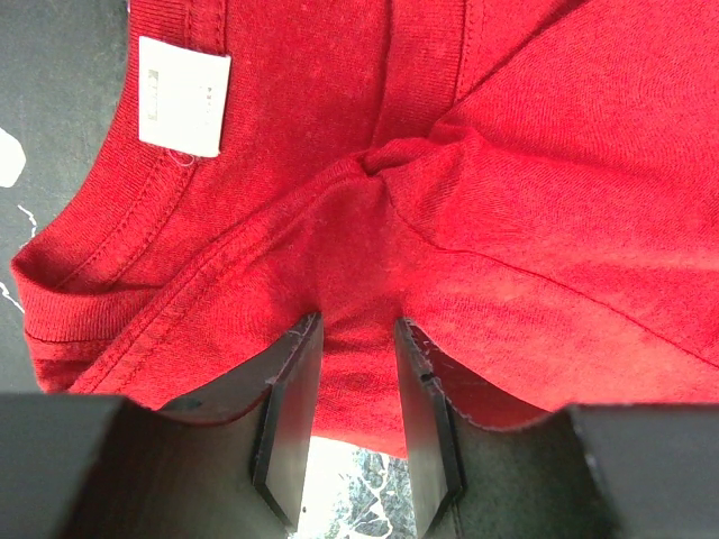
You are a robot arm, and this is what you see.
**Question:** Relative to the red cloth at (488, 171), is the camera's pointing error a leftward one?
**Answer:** yes

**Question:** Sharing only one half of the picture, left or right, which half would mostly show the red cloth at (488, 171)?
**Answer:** right

